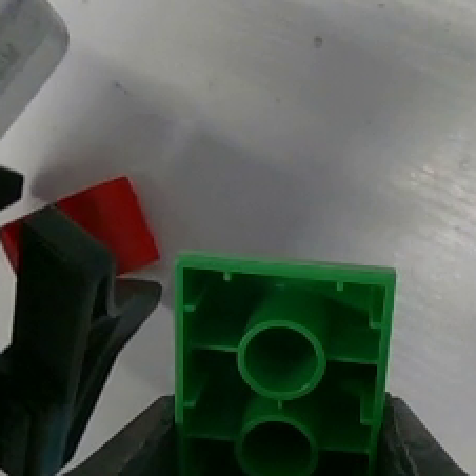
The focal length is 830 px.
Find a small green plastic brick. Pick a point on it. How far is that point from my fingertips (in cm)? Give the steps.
Where the fingertips would meet: at (278, 414), depth: about 14.9 cm
Small green plastic brick: at (281, 342), depth: about 12.7 cm
Forward = object depth - fingertip depth = 12.7 - 14.9 = -2.2 cm
Right of the fingertips: about 0.1 cm
Down from the fingertips: about -1.4 cm
Distance = sqrt(forward^2 + right^2 + down^2) = sqrt((-2.2)^2 + 0.1^2 + (-1.4)^2) = 2.6 cm
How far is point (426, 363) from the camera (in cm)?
26.5
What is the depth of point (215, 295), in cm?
12.6
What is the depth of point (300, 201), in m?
0.266
